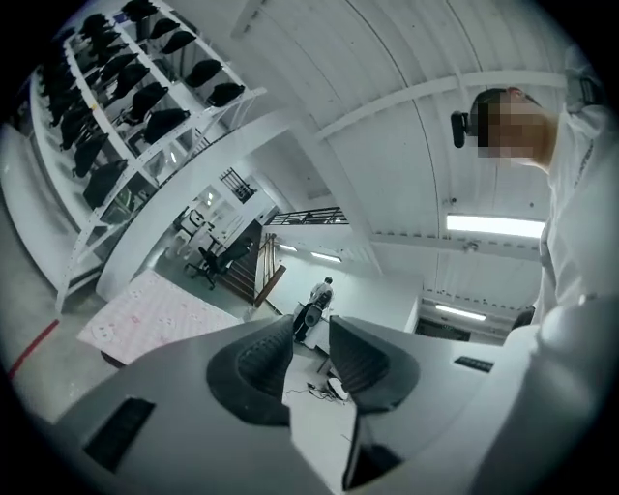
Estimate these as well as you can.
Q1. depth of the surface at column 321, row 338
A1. 10.0 ft

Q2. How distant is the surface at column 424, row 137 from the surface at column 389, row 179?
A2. 2.5 ft

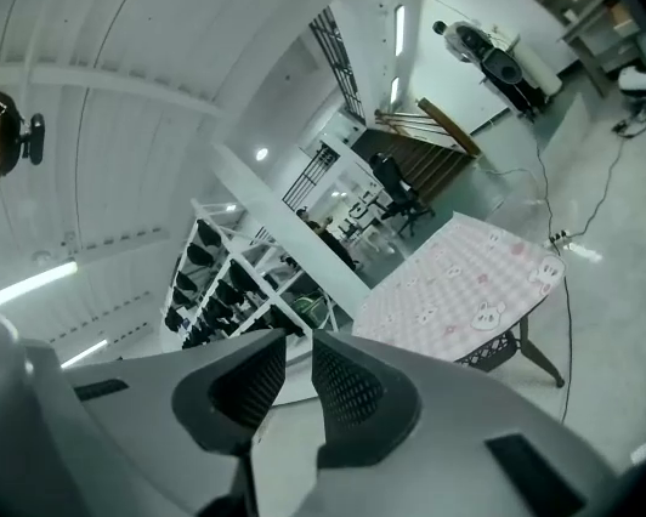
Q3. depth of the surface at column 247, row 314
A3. 4.9 ft

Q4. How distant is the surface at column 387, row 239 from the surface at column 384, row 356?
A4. 11.5 ft

